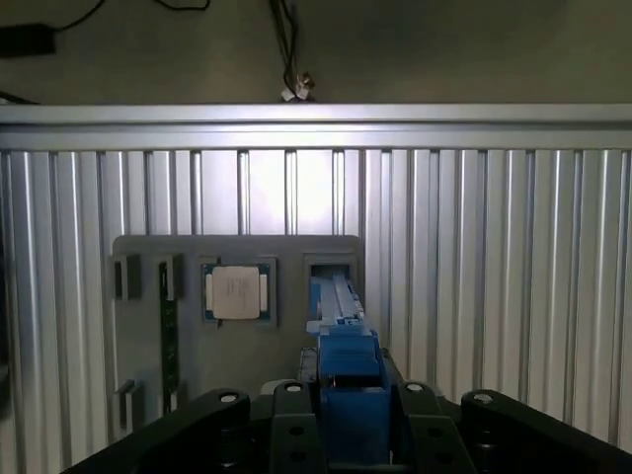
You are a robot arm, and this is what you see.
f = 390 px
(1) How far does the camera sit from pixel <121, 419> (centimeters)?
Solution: It's 30.6 centimeters away.
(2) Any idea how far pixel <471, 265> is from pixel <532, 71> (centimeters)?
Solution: Somewhere around 105.8 centimeters.
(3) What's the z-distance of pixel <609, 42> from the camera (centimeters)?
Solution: It's about 111.1 centimeters away.
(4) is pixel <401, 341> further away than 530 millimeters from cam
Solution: Nope.
